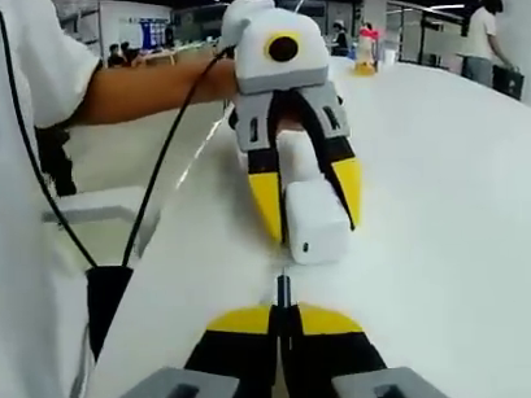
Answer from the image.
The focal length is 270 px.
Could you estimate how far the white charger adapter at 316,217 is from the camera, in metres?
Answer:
0.168 metres
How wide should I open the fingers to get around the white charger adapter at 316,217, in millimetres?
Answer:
39 millimetres
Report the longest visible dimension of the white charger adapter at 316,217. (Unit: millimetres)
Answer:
59 millimetres
